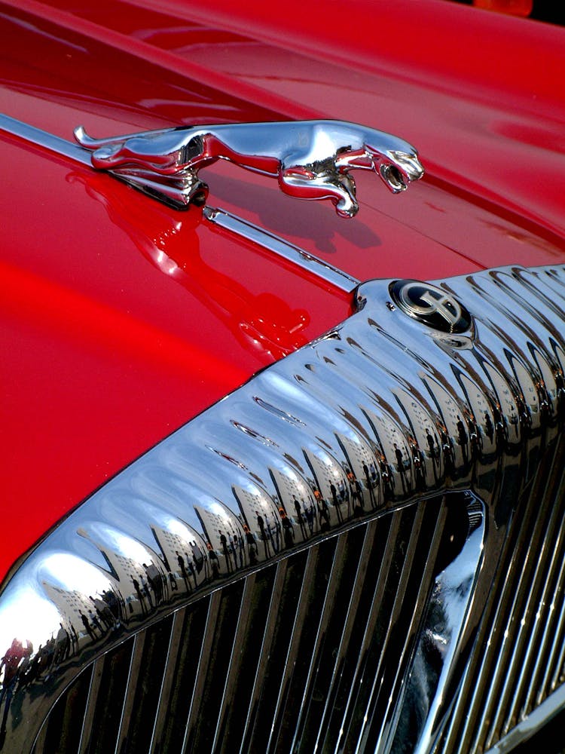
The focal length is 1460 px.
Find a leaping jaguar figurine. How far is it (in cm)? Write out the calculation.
Location: (258, 151)
Edge pixels: (80, 145), (418, 160)
Span in pixels = √((418 - 80)² + (160 - 145)²) = 338 px
True span ≈ 17.2 cm
Depth = focal length × true span / span in pixels = 1460 × 17.2 / 338 = 74.3 cm
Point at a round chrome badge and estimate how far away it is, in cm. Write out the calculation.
Location: (431, 305)
Edge pixels: (390, 286), (470, 326)
Span in pixels = √((470 - 390)² + (326 - 286)²) = 89 px
True span ≈ 4.3 cm
Depth = focal length × true span / span in pixels = 1460 × 4.3 / 89 = 70.5 cm
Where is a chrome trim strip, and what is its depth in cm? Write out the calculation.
Location: (281, 249)
Edge pixels: (204, 208), (356, 286)
Span in pixels = √((356 - 204)² + (286 - 208)²) = 171 px
True span ≈ 8.7 cm
Depth = focal length × true span / span in pixels = 1460 × 8.7 / 171 = 74.3 cm
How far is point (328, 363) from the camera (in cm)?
66.9
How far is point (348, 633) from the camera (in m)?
0.712
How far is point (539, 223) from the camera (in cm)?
87.6
